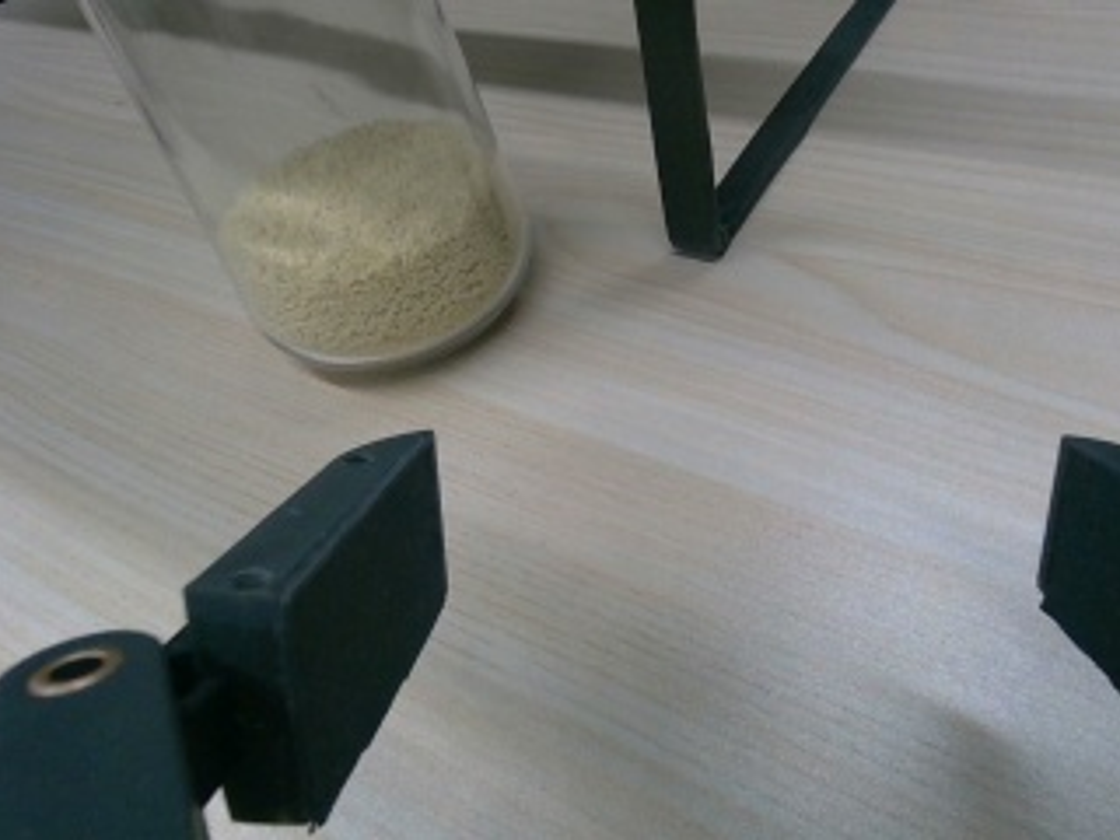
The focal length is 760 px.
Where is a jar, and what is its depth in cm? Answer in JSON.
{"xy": [309, 99], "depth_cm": 9.8}
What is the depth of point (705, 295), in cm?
13.6
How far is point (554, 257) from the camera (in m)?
0.149
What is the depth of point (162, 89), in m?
0.095
